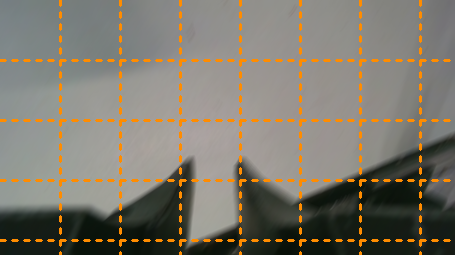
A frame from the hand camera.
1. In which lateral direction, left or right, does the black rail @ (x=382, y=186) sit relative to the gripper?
right
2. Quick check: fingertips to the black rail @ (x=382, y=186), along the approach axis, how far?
125 mm
